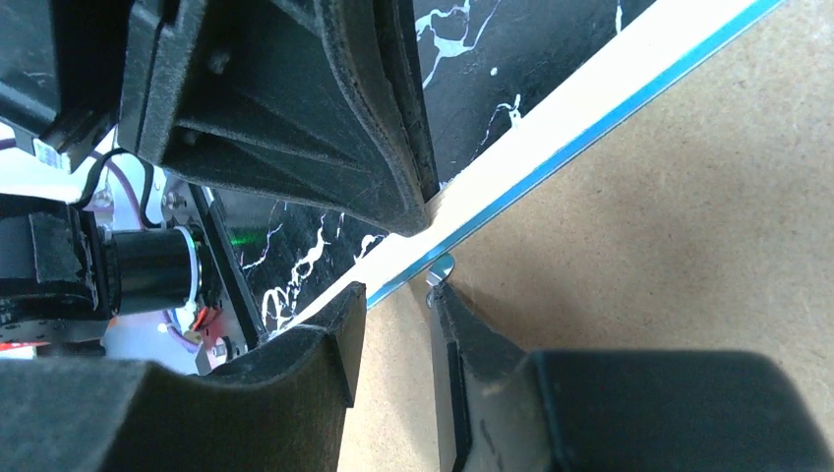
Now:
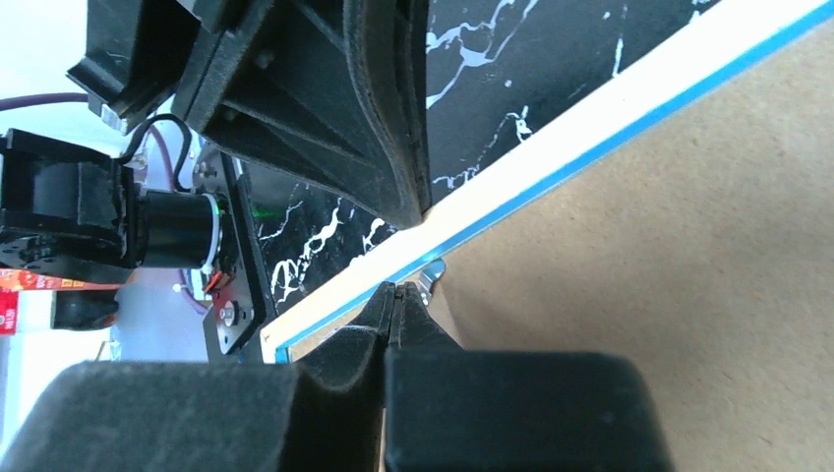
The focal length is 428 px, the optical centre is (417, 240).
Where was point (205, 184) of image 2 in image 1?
[175, 216]
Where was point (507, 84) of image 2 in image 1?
[493, 72]
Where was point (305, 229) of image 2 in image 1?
[289, 253]
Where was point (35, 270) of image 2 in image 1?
[1, 340]
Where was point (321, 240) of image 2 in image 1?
[308, 264]
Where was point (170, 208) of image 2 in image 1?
[141, 249]
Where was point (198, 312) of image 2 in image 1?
[188, 350]
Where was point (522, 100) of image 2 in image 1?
[513, 89]
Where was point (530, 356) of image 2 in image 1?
on the gripper
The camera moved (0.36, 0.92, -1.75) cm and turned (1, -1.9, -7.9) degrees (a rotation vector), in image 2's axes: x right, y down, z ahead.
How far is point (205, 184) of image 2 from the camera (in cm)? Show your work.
In image 1: (175, 216)
Lens distortion: small
Without the rotation = (175, 216) rotated by (-1, 1.9, 7.9) degrees = (199, 192)
Disparity in y = 192 − 184 = 8 px, too small to triangulate
Estimated depth ≈ 39.3 cm
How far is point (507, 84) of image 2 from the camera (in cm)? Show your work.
In image 1: (493, 72)
Lens distortion: small
Without the rotation = (493, 72) rotated by (-1, 1.9, 7.9) degrees = (529, 92)
Disparity in x = 529 − 507 = 22 px
Pixels from centre = 529 − 417 = 112 px
Depth = (focal length × move right − pixels from centre × move ahead) ÷ disparity = (428 × 0.36 − 112 × (-1.75)) ÷ 22 = (154.08 − (-196)) ÷ 22 = 350.08 ÷ 22 = 15.9 cm
